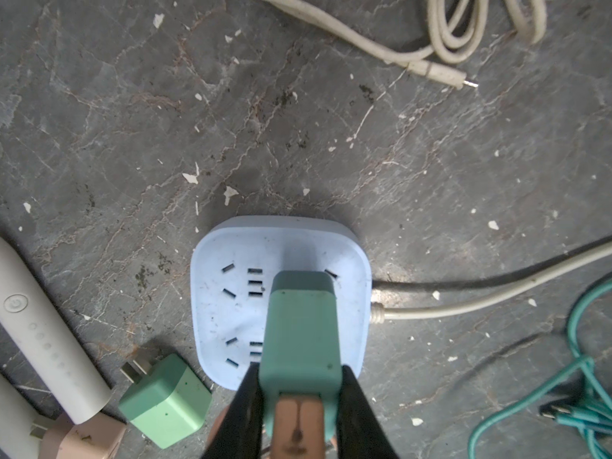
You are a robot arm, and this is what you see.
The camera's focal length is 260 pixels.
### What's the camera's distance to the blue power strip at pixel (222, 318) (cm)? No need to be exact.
Around 14 cm

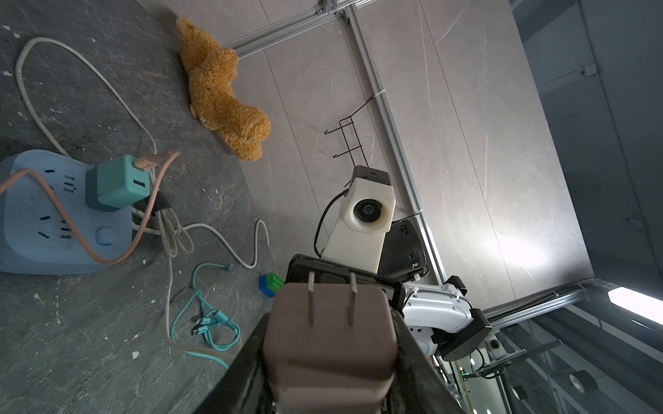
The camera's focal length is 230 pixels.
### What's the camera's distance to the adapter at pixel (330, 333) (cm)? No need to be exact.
Around 7 cm

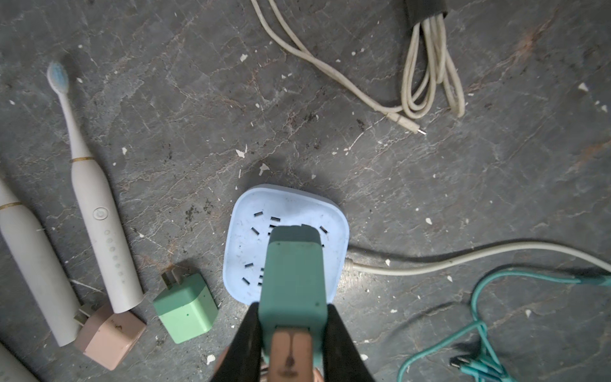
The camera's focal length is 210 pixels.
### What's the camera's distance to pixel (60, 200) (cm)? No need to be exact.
Around 21 cm

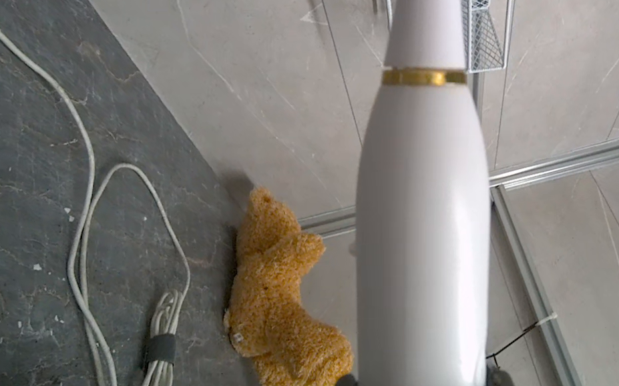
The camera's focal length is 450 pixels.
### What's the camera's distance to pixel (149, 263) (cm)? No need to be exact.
Around 52 cm

